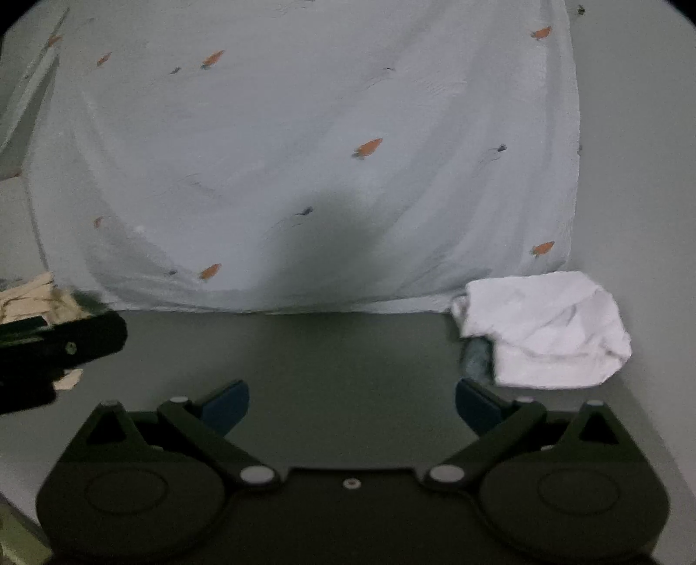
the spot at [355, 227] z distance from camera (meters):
0.741
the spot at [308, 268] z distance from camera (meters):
0.793
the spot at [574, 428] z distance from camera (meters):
0.067
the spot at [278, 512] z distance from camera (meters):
0.046
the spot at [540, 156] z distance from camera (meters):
0.625
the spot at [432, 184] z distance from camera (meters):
0.685
